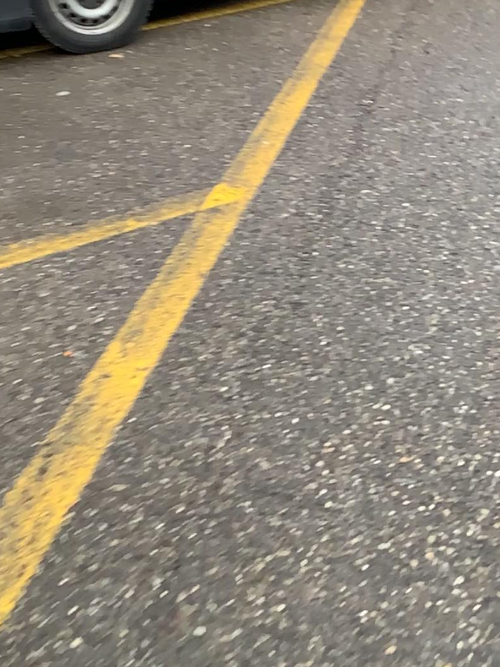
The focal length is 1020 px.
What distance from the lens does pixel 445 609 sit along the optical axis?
1759mm

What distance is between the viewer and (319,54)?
476 centimetres

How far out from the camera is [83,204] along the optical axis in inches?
132

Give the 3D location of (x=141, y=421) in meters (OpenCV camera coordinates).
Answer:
(-0.24, 0.19, 2.28)

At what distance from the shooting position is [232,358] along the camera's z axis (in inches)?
97.5

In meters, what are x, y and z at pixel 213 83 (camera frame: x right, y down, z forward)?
(-0.16, -1.11, 4.45)

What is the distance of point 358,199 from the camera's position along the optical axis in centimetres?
325

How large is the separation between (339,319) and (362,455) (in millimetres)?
547

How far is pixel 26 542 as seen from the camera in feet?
6.45

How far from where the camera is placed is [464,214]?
3108mm

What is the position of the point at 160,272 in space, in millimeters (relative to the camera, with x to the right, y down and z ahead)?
(-253, -174, 2892)

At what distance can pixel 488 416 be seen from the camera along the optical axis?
2.22 meters

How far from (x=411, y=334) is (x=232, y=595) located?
93 cm

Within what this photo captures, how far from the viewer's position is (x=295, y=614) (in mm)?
1774

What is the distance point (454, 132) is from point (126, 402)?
196 centimetres
